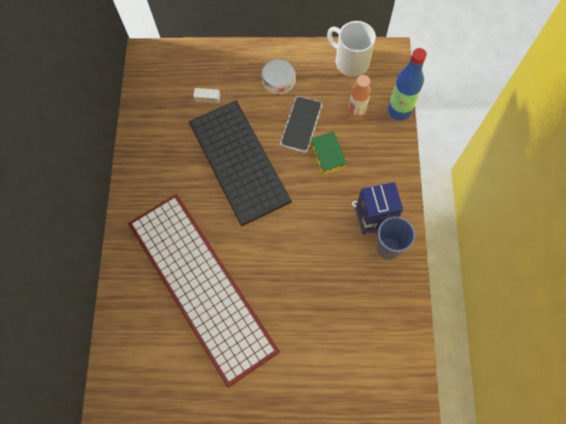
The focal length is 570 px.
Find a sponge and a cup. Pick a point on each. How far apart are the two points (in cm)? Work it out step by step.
Sponge: at (328, 153), depth ~ 132.7 cm
Cup: at (394, 238), depth ~ 126.9 cm
Difference in the image plane ~ 24.4 cm
Depth difference = 132.7 - 126.9 = 5.8 cm
Total distance = sqrt(difference in the image plane**2 + depth difference**2) = sqrt(24.4**2 + 5.8**2) = 25.1 cm
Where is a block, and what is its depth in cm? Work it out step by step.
Pixel: (206, 95)
Opposite edges: (193, 94), (219, 96)
Span in pixels = sqrt((219 - 193)**2 + (96 - 94)**2) = 26 px
Physical span ~ 6.3 cm
Distance = focal length * physical span / span in pixels = 570 * 6.3 / 26 = 138.1 cm
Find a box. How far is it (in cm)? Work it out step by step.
Pixel: (378, 206)
Opposite edges: (373, 186), (382, 221)
Span in pixels = sqrt((382 - 373)**2 + (221 - 186)**2) = 36 px
Physical span ~ 7.8 cm
Distance = focal length * physical span / span in pixels = 570 * 7.8 / 36 = 123.5 cm
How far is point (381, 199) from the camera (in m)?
1.182
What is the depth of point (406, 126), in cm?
137.7
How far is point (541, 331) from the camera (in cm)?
144.4
